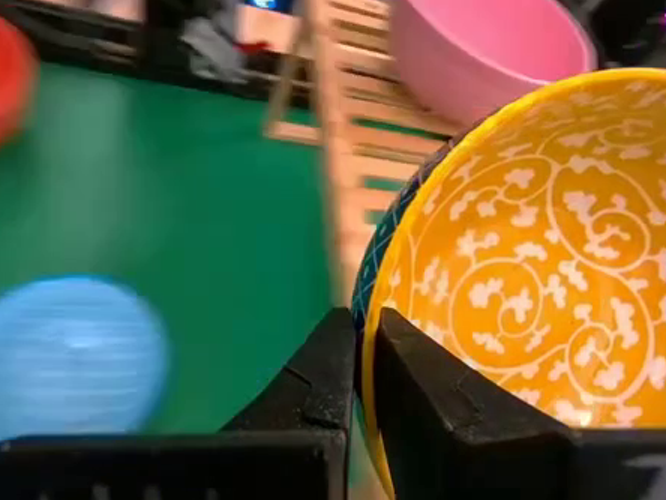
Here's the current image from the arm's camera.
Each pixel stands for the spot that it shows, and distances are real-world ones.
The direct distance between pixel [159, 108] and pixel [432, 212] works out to 17in.
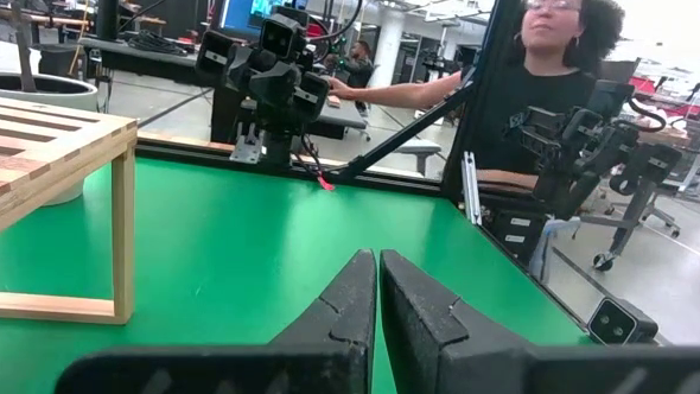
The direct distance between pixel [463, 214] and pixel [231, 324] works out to 20in.
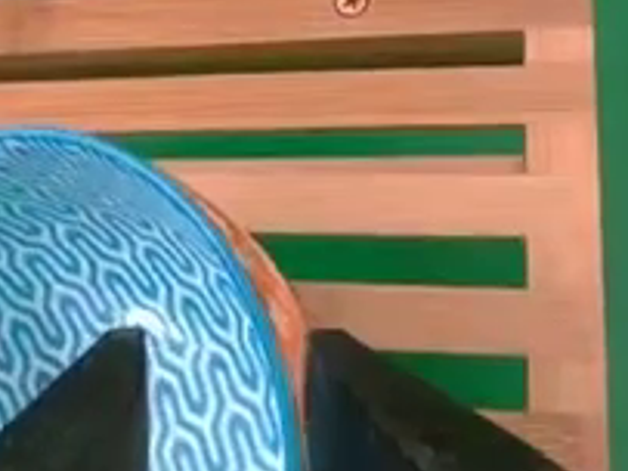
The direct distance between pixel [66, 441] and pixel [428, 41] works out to 8in.
